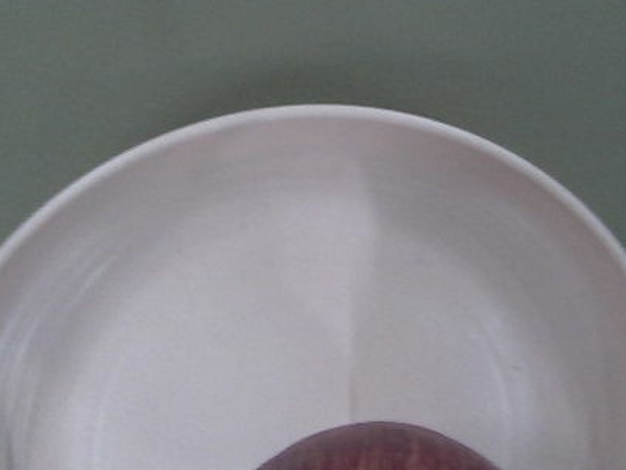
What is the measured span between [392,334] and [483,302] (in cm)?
2.7

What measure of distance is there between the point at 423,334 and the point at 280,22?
0.10 m

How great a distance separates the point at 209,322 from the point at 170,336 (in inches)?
0.44

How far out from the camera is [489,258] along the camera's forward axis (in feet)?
0.65

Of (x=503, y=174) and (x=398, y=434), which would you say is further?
(x=503, y=174)

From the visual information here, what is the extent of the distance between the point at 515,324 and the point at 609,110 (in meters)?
0.07

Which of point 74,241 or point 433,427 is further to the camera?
point 433,427

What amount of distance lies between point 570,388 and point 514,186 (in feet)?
0.21

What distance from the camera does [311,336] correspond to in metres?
0.20

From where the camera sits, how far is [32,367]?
0.20 meters

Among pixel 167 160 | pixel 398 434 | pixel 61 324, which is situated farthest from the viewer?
pixel 61 324

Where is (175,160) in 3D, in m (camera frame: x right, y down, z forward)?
(-0.033, -0.018, 0.175)

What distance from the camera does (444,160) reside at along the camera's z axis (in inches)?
7.12

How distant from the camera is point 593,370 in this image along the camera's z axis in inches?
7.90

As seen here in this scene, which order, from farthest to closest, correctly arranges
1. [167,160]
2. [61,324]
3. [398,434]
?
[61,324] → [167,160] → [398,434]

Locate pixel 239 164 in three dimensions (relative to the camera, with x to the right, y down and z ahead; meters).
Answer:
(-0.018, -0.018, 0.182)

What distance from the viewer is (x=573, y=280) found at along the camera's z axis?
0.633 feet

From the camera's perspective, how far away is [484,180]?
7.19 inches

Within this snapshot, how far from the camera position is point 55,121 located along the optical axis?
0.20 m

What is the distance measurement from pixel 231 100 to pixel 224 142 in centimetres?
2.6

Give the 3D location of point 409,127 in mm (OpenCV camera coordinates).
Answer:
(24, -26, 175)

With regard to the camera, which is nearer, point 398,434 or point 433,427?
point 398,434

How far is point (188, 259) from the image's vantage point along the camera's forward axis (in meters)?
0.20
